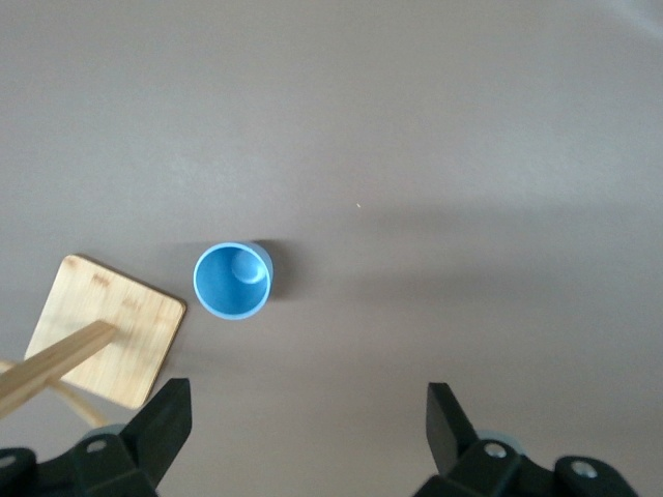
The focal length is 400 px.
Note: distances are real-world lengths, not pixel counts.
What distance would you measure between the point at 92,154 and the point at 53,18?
6.30 inches

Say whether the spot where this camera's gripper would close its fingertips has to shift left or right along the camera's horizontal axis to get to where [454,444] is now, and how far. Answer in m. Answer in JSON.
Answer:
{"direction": "right", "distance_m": 0.045}

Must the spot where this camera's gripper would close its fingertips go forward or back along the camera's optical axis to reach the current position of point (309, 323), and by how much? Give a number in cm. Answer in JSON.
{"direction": "forward", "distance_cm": 36.1}

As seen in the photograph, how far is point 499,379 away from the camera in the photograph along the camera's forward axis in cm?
54.3

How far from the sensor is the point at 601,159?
511 millimetres

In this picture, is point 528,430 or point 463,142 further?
point 528,430

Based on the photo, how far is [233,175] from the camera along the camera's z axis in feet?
1.636

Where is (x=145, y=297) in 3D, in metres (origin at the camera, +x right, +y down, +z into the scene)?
(-0.238, 0.056, 0.504)

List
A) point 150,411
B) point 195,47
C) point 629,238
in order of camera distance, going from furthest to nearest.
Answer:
1. point 629,238
2. point 195,47
3. point 150,411

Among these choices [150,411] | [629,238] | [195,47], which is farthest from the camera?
[629,238]

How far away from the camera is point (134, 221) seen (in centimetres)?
50.1

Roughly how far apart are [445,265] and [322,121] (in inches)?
9.47

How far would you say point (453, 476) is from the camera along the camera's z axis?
91 millimetres

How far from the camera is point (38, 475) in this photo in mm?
100

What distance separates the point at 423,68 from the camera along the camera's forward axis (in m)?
0.490

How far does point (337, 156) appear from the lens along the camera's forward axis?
500 millimetres

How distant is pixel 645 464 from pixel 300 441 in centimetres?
49.0

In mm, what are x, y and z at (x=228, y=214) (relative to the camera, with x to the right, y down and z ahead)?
(-134, -48, 505)

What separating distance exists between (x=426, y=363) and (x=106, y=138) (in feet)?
1.634

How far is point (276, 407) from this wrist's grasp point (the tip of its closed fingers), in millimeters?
406

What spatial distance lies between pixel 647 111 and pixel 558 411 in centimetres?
41.2

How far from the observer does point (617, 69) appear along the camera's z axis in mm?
497

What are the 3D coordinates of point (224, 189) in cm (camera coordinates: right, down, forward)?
(-13.8, -7.9, 50.1)

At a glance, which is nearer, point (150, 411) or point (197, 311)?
point (150, 411)

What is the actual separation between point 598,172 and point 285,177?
0.401 m

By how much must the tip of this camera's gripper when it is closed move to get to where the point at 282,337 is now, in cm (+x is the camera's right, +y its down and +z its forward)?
(-5.8, 4.8, 36.2)
